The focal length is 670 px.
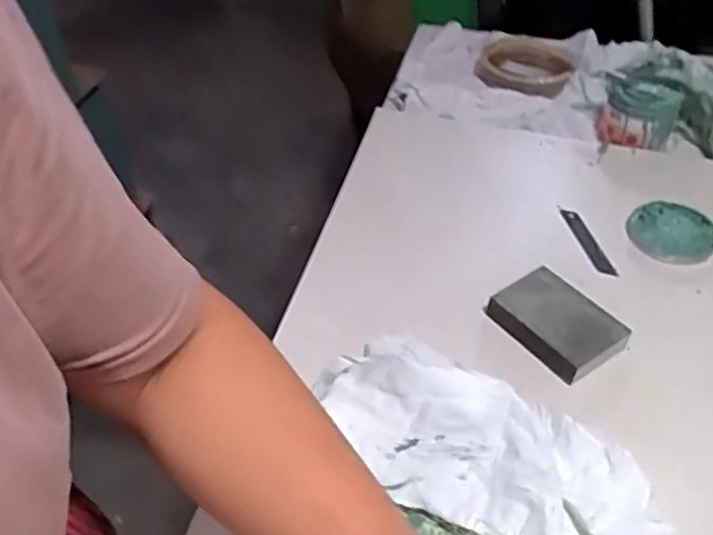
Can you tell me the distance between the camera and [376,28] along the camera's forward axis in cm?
123.8

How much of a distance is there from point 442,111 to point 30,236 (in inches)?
27.62

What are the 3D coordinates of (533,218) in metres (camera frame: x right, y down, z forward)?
(0.209, -0.058, 0.785)

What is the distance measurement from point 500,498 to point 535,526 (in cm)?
2.7

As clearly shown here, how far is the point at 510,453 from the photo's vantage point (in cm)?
44.8

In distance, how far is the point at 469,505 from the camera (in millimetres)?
433

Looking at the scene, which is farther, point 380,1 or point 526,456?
point 380,1

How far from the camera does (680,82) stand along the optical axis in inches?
30.19

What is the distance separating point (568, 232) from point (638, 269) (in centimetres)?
7.8

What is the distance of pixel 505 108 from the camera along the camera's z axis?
88.4cm

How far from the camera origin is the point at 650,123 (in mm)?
756

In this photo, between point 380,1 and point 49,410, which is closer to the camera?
point 49,410

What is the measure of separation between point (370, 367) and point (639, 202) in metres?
0.39

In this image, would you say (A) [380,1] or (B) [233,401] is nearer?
(B) [233,401]

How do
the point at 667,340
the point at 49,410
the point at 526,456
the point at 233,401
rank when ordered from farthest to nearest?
the point at 667,340 > the point at 526,456 > the point at 233,401 > the point at 49,410

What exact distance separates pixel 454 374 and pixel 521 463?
73 millimetres

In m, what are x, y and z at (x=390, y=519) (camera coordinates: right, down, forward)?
(0.015, 0.110, 0.291)

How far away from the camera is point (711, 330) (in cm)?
59.2

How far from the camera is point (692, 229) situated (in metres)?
0.66

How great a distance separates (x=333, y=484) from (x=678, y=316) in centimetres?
44.0

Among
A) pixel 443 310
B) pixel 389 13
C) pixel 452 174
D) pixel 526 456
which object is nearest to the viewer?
pixel 526 456

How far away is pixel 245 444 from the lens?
0.29 meters

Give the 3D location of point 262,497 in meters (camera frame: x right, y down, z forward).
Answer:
(-0.041, 0.099, 0.287)
